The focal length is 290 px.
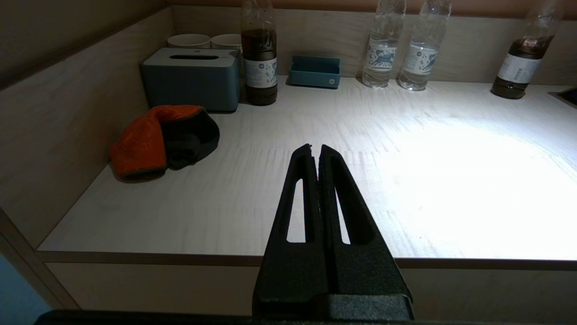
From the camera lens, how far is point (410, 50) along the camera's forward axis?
2.109 ft

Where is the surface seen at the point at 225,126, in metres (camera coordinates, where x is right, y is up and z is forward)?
(-0.112, 0.071, 0.512)

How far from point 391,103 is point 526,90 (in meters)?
0.372

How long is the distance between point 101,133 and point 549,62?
0.958 m

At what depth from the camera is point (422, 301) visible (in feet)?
1.199

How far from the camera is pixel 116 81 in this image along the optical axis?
43.6 cm

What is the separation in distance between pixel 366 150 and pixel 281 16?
0.371m

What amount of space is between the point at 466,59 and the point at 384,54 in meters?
0.226

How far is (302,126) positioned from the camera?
52.3cm

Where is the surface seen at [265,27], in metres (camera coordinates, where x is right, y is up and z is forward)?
(-0.042, 0.239, 0.501)

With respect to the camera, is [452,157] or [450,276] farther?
[452,157]

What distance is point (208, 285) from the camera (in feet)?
1.123

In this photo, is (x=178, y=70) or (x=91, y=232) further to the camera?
(x=178, y=70)

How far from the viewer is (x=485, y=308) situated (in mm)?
378

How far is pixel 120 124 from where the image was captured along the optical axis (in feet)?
1.476

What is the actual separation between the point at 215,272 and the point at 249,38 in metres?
0.386

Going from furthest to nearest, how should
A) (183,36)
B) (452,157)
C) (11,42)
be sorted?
1. (183,36)
2. (452,157)
3. (11,42)

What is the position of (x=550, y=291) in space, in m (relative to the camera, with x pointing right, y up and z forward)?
(0.315, -0.150, 0.353)

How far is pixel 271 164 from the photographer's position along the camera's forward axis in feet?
1.417

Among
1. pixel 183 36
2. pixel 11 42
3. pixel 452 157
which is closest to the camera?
pixel 11 42

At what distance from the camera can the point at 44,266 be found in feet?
1.038

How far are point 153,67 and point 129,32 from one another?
0.198 ft

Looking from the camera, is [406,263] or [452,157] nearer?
[406,263]
